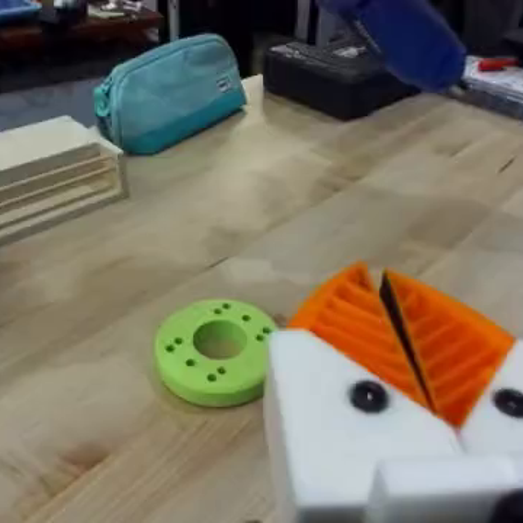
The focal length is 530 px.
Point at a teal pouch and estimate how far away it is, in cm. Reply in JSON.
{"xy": [167, 89], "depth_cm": 62.5}
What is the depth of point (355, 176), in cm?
60.7
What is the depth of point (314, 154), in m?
0.649
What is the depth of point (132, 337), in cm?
39.1
